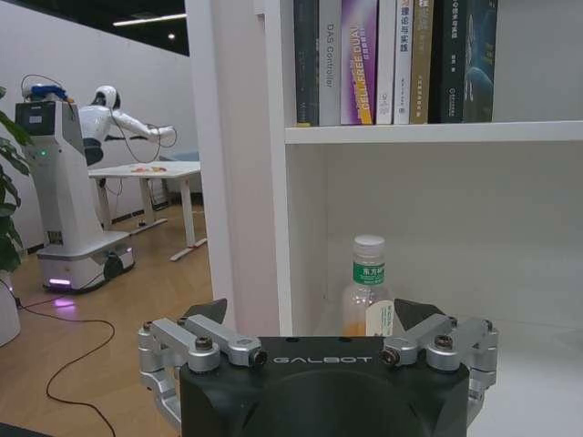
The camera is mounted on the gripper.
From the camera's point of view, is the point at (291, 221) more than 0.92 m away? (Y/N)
N
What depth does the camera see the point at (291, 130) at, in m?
0.387 m
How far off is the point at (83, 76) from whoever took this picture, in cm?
337.3 cm
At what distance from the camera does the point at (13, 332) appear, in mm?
1822 mm
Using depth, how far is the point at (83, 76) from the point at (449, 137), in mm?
3934 mm
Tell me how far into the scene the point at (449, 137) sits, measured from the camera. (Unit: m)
0.343 m
